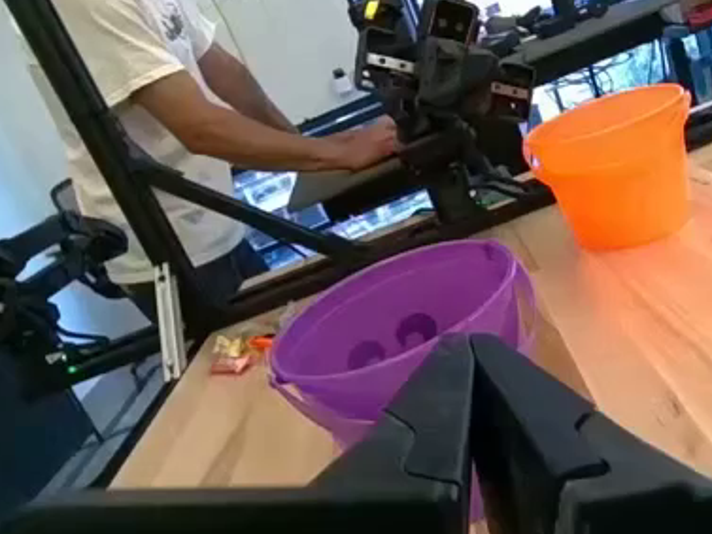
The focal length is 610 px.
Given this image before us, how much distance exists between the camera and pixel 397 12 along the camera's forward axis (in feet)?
2.022

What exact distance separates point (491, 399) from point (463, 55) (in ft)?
1.600

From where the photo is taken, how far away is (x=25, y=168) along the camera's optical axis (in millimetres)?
3219

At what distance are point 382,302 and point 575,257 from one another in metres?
0.249

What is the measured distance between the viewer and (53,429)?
2.786 m

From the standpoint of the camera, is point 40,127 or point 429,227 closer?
point 429,227

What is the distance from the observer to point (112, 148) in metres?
0.736

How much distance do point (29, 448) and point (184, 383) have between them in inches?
92.25

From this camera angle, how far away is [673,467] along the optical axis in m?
0.060

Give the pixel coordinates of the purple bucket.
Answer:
(399, 338)

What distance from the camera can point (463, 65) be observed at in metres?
0.523

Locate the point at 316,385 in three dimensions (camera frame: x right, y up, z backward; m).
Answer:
(-0.018, -0.056, -0.296)

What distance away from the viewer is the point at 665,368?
0.368 metres

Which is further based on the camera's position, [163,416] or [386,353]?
[163,416]

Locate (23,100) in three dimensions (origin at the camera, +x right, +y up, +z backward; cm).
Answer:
(-167.2, 84.7, -328.9)

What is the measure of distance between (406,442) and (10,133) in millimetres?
3611

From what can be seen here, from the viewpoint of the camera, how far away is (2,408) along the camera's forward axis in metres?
2.616

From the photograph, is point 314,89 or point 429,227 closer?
point 429,227
